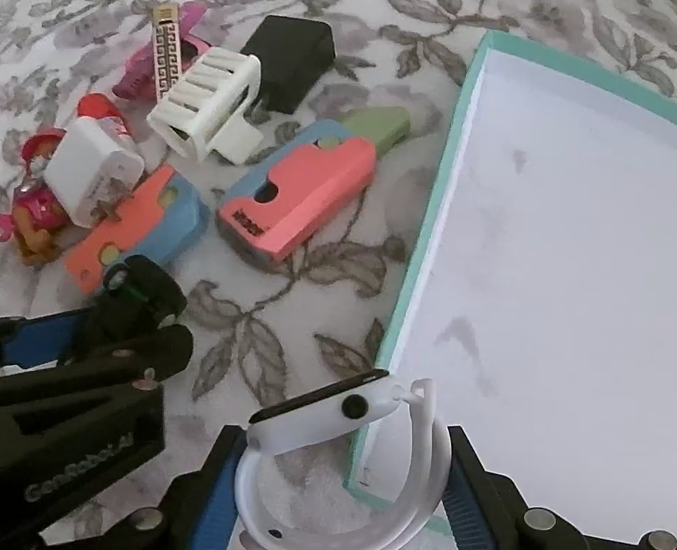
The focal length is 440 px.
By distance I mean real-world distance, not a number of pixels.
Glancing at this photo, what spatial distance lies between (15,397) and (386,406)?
0.296ft

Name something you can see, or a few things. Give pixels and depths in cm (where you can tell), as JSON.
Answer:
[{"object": "white smartwatch", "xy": [330, 410], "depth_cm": 8.9}, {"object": "teal-rimmed tray", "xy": [472, 104]}]

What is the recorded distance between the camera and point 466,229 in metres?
0.183

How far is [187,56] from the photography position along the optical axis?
235 millimetres

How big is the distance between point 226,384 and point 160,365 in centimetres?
3.3

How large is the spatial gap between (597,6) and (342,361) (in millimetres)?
334

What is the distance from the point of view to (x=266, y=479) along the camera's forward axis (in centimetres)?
15.2

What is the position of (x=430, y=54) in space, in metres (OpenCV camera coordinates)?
(0.053, -0.131, 0.230)

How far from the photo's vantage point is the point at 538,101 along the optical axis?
20.9 centimetres

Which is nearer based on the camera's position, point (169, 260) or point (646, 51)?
point (169, 260)

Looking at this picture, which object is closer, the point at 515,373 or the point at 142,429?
the point at 142,429

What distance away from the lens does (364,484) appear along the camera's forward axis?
0.146 meters

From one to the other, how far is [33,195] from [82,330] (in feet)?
0.282

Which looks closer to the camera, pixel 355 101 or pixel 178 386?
pixel 178 386

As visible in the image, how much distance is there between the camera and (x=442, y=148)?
8.00 inches

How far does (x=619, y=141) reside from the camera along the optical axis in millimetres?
197

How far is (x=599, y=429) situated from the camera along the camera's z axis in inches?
5.74

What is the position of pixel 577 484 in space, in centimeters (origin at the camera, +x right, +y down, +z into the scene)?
(9.5, 8.0, 13.9)
